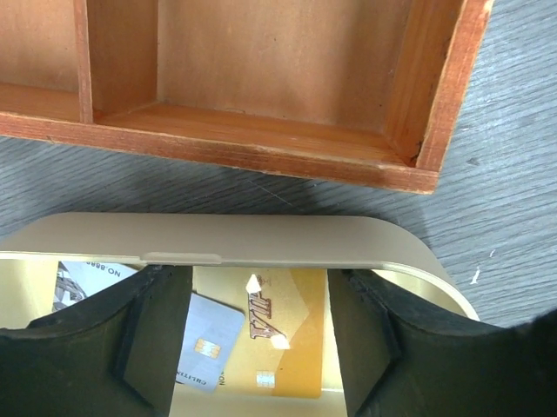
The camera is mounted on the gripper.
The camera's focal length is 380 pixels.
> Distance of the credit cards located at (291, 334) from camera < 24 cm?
yes
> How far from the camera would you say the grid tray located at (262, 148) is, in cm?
9.3 cm
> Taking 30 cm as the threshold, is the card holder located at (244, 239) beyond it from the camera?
no
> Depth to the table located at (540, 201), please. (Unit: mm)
144 mm
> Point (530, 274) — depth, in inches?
6.1 in
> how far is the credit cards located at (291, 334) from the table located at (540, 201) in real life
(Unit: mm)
111 mm
